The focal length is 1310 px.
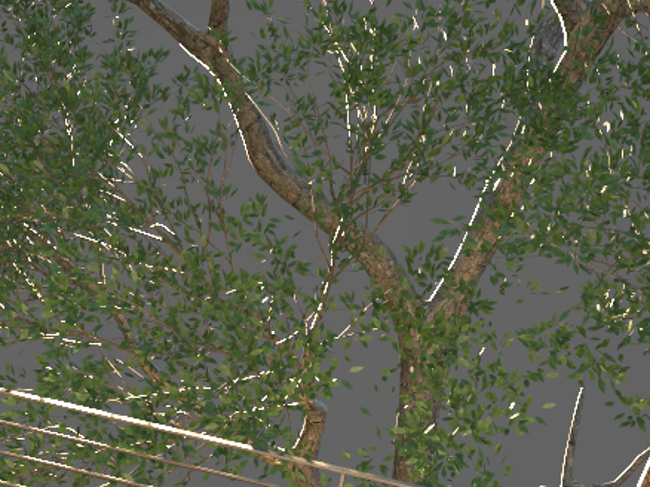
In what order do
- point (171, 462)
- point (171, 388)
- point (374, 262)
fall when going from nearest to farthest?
1. point (171, 462)
2. point (171, 388)
3. point (374, 262)

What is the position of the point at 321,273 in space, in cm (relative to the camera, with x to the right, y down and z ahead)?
(-2, 19, 819)

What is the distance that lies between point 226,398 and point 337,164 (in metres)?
1.45

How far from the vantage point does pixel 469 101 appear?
6986 millimetres

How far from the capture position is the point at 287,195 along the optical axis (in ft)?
37.8

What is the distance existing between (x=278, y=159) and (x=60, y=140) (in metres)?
3.87

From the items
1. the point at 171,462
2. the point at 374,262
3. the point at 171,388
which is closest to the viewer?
the point at 171,462

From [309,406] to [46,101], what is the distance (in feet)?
9.45

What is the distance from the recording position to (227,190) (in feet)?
25.8

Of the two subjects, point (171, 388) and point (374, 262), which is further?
point (374, 262)

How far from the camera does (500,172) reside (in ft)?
19.2

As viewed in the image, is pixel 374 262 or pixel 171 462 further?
pixel 374 262

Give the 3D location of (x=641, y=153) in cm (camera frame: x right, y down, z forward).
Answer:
(187, -53, 767)

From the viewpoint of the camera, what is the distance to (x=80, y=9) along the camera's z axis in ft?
31.9

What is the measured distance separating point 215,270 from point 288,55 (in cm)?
115

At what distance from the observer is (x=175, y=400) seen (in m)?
6.51

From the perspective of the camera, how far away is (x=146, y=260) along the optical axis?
308 inches

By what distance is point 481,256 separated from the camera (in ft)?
38.6

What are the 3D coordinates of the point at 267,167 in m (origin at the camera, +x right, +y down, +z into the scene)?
(-0.50, -0.67, 11.47)

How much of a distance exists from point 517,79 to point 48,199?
8.80ft

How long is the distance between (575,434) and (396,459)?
3758 mm

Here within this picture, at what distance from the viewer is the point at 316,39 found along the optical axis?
6668mm
